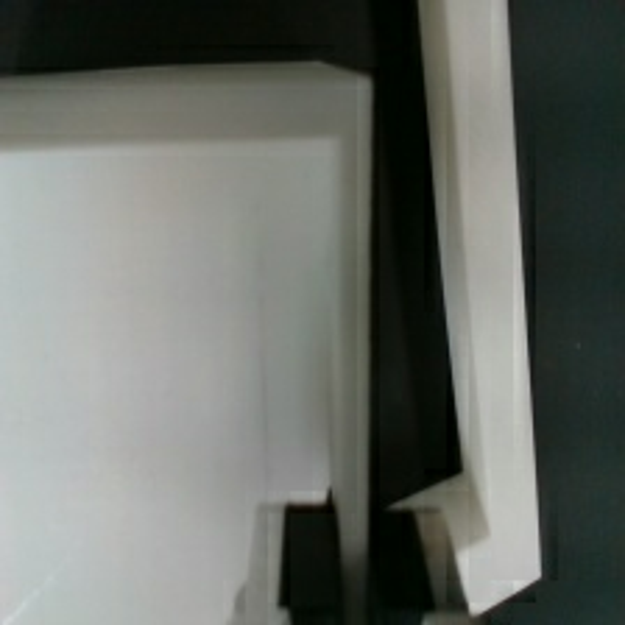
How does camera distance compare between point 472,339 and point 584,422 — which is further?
point 584,422

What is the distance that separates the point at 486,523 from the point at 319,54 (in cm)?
12.6

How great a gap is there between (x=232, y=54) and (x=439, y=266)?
98 millimetres

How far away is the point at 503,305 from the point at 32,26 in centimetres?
18.5

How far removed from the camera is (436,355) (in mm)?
196

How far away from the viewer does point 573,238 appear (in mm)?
192

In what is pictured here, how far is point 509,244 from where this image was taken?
16.3 centimetres

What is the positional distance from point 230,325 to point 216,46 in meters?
0.066

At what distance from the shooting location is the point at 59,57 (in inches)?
6.47

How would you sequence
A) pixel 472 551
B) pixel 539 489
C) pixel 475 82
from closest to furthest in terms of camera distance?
pixel 475 82
pixel 472 551
pixel 539 489

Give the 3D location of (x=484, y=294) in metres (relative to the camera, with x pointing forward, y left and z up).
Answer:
(0.166, -0.063, 0.003)

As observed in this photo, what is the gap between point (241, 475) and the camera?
14.6cm

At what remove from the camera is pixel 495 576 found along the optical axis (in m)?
0.183

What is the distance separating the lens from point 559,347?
200 mm

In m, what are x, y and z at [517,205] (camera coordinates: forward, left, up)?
(0.161, -0.073, 0.021)

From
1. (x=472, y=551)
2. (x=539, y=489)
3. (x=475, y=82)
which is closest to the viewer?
(x=475, y=82)

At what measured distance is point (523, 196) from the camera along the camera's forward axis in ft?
0.614

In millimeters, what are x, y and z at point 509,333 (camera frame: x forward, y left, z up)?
(168, -73, -6)

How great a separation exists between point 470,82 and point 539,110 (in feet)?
0.159

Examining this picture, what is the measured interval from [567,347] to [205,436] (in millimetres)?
161

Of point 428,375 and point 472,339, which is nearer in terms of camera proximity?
point 472,339

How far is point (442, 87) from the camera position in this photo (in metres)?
0.162
